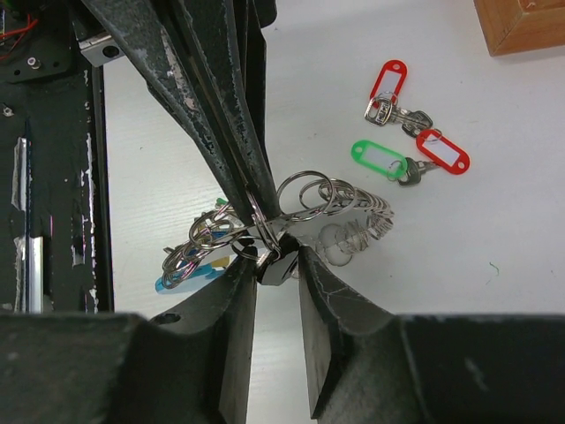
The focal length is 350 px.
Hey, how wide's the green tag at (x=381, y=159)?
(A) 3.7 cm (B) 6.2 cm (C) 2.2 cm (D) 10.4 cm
(C)

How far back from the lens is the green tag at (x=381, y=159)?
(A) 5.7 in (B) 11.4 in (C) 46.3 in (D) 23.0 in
(B)

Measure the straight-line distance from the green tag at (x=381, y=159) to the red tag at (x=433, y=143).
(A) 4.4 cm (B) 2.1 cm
(A)

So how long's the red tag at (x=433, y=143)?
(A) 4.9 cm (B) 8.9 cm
(A)

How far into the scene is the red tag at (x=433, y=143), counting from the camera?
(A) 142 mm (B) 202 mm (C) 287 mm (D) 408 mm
(C)

